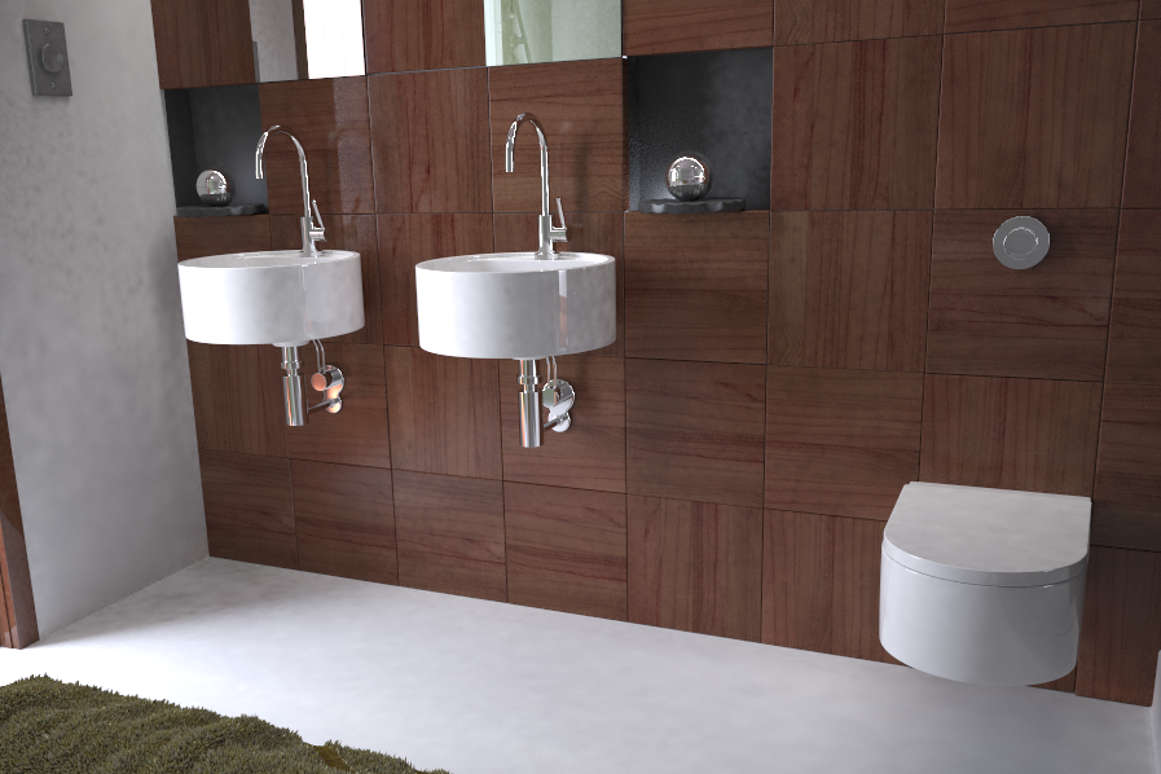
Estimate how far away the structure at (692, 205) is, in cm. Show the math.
Edge pixels: (638, 206), (745, 205)
Actual size ≈ 22.4 cm
Size in the image = sqrt((745 - 638)^2 + (206 - 205)^2) = 107 px
Focal length ≈ 1150 px
Distance = focal length * actual size / size in the image = 1150 * 22.4 / 107 = 240.7 cm
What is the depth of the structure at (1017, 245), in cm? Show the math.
Edge pixels: (992, 242), (1049, 242)
Actual size ≈ 10.6 cm
Size in the image = 1049 - 992 = 57 px
Distance = focal length * actual size / size in the image = 1150 * 10.6 / 57 = 213.9 cm
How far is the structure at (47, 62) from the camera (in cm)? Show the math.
Edge pixels: (42, 20), (52, 96)
Actual size ≈ 17.5 cm
Size in the image = sqrt((52 - 42)^2 + (96 - 20)^2) = 77 px
Distance = focal length * actual size / size in the image = 1150 * 17.5 / 77 = 261.4 cm
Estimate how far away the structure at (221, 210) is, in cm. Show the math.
Edge pixels: (175, 212), (268, 208)
Actual size ≈ 23.7 cm
Size in the image = sqrt((268 - 175)^2 + (212 - 208)^2) = 93 px
Distance = focal length * actual size / size in the image = 1150 * 23.7 / 93 = 293.1 cm
